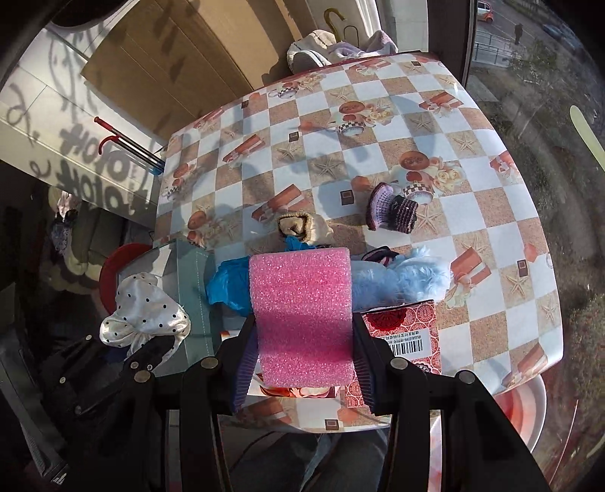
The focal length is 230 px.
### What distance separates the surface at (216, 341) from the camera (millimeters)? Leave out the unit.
329

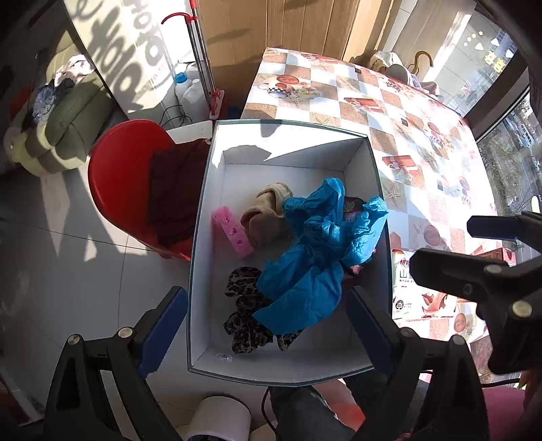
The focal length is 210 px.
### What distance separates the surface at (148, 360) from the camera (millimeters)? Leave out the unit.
63

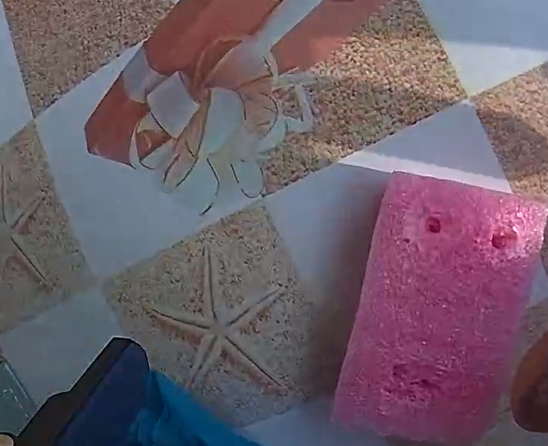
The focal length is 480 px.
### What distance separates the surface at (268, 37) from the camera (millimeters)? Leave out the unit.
133

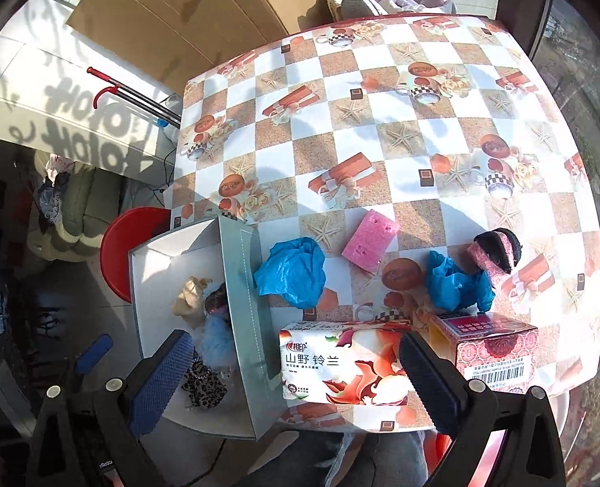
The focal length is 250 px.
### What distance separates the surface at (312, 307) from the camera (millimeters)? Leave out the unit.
306

